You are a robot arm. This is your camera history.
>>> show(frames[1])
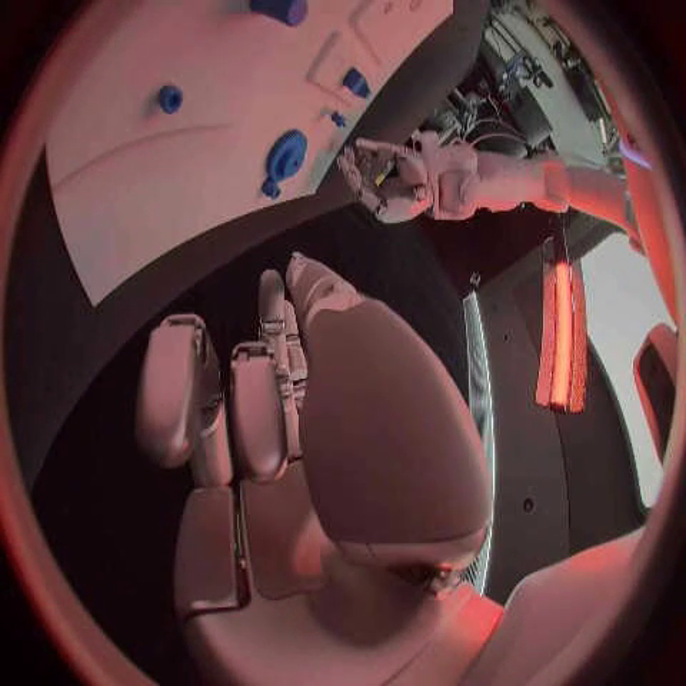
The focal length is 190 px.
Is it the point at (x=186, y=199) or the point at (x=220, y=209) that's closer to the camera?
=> The point at (x=186, y=199)
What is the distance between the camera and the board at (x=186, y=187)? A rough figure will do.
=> 5 inches
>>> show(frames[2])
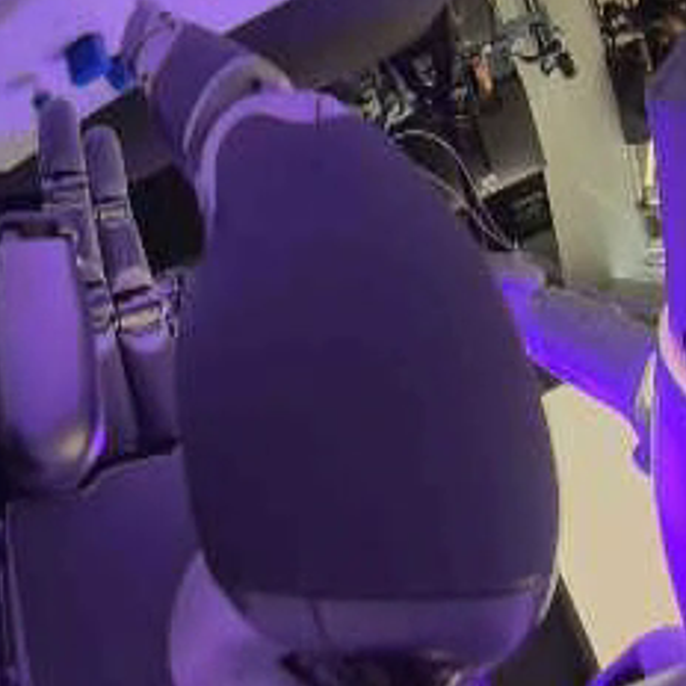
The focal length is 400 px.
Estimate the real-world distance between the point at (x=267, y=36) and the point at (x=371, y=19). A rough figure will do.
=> 6 inches
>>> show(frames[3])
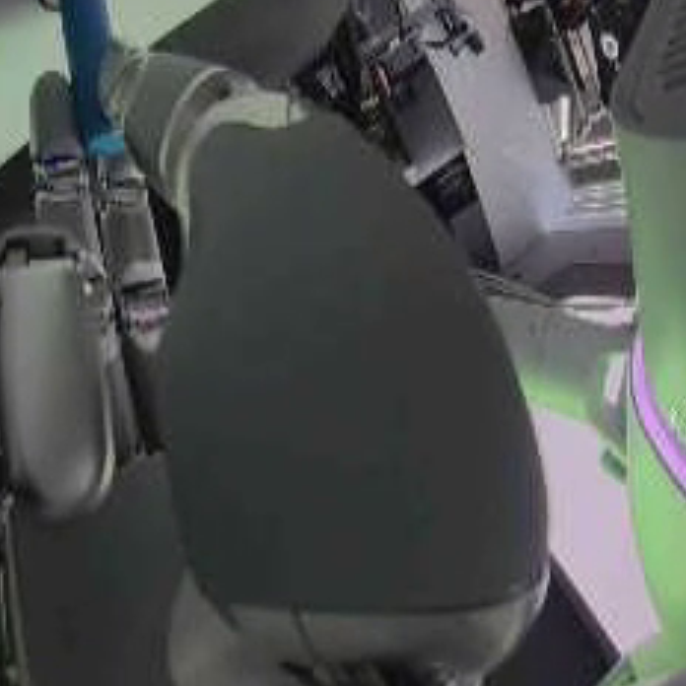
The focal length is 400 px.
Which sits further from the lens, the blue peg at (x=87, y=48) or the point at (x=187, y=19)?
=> The point at (x=187, y=19)
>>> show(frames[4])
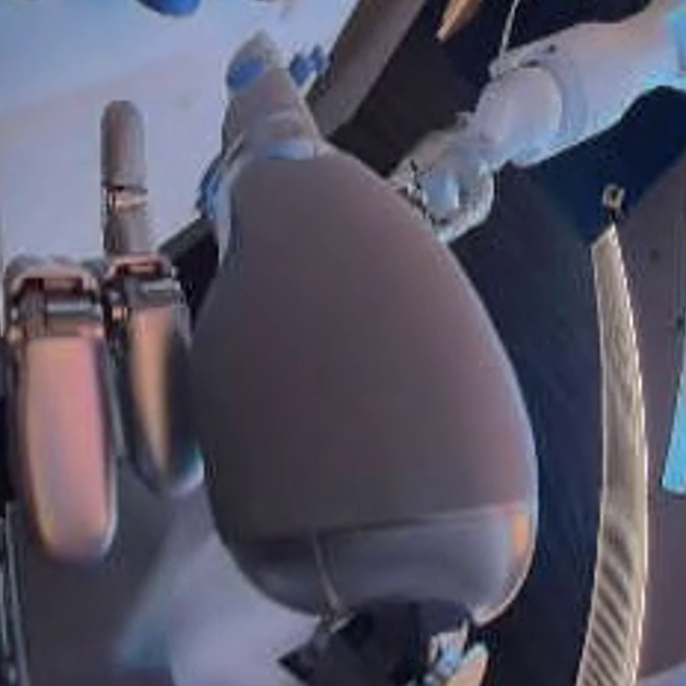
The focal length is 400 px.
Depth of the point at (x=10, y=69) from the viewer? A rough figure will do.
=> 4 inches
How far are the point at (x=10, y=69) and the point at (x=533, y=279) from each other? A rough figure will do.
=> 91 inches
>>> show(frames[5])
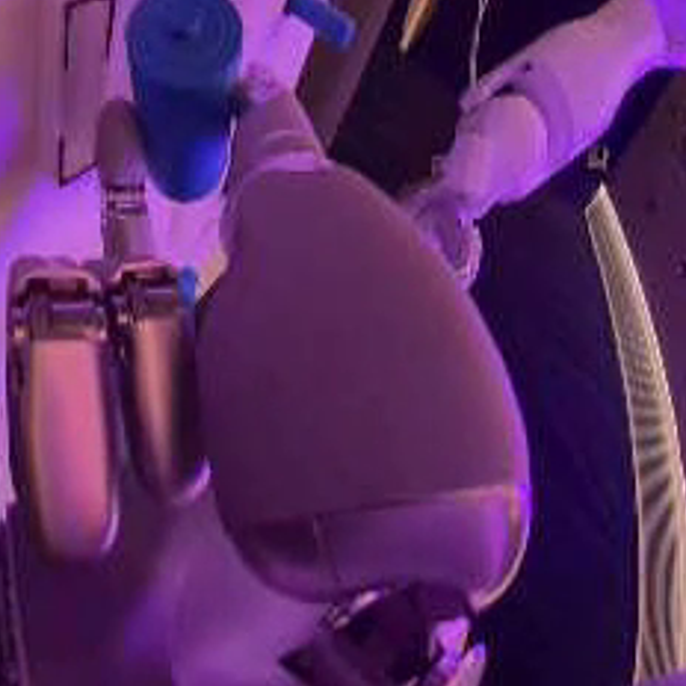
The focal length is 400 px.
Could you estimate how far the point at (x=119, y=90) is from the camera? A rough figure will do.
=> 4 inches
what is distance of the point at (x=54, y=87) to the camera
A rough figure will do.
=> 3 inches
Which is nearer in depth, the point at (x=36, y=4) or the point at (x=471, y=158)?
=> The point at (x=36, y=4)
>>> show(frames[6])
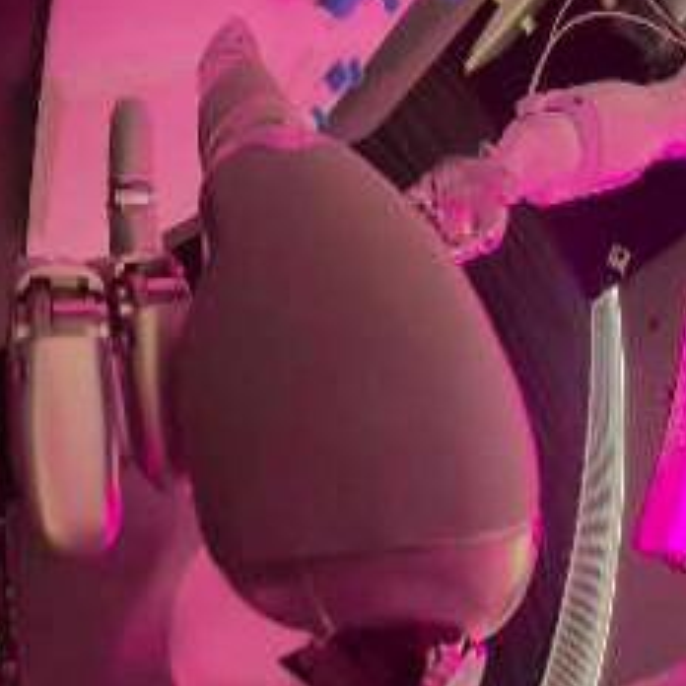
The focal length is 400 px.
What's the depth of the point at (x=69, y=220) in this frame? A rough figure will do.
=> 8 inches
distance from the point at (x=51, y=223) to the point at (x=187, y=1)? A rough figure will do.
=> 6 inches
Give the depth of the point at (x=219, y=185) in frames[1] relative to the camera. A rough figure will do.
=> 6 inches
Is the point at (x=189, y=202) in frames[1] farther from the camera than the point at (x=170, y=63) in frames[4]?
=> No
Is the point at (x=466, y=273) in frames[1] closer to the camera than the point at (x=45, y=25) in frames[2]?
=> No
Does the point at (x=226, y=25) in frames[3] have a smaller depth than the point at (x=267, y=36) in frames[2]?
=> Yes
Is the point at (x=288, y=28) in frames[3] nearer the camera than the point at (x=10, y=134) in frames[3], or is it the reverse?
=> The point at (x=10, y=134) in frames[3]
